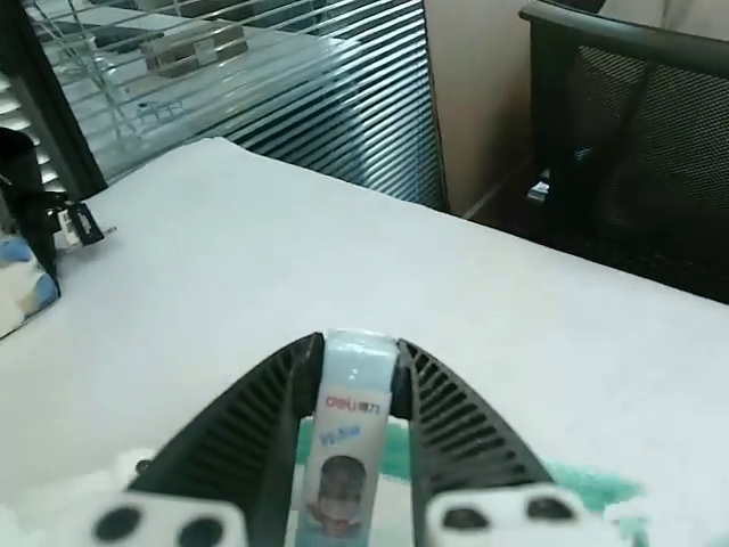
Q1. Which of these two is further from the camera: the spot at (614, 324), the spot at (95, 163)? Format: JSON
A1. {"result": "spot at (95, 163)"}

Q2. How much farther than the spot at (383, 513) is the spot at (614, 133) from the camera? Answer in centimetres. Format: JSON
A2. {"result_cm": 32.4}

Q3. Which of the spot at (245, 320) and the spot at (246, 465) is at the greater distance from the camera? Format: JSON
A3. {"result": "spot at (245, 320)"}

Q4. depth of the spot at (279, 197)
Answer in centimetres. Format: JSON
A4. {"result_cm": 52.5}

